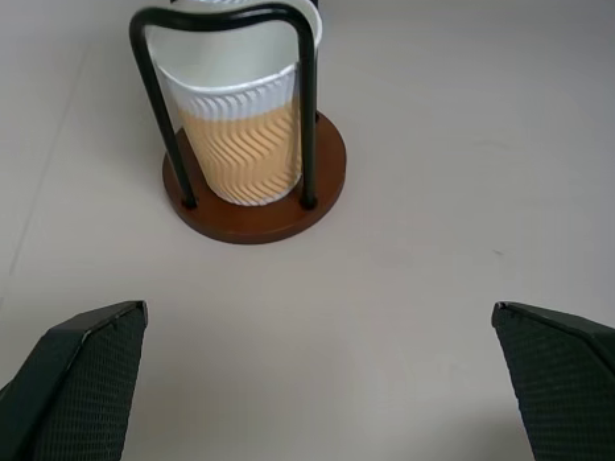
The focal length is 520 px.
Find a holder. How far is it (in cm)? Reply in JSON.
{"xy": [226, 222], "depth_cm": 27.2}
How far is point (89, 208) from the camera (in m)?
0.29
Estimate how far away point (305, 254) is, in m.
0.27
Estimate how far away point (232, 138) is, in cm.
22.7
